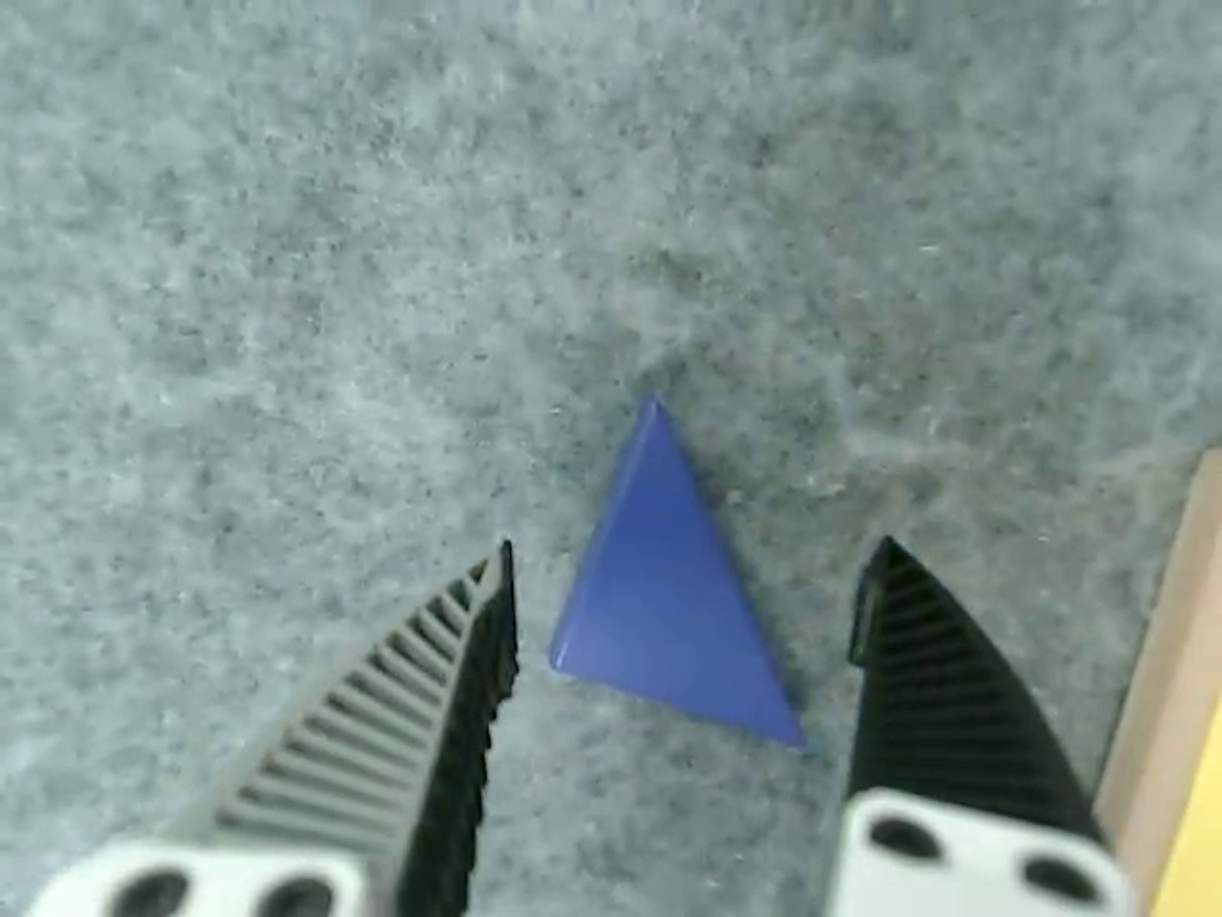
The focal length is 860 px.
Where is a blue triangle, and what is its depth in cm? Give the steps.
Position in the image: (655, 625)
Edges: (552, 644), (732, 570)
Apparent size = √((732 − 552)² + (644 − 570)²) = 195 px
Physical size ≈ 3.3 cm
Depth = focal length × physical size ÷ apparent size = 860 × 3.3 ÷ 195 = 14.6 cm
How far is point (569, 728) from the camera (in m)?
0.158
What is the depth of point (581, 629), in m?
0.146
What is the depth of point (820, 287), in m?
0.145
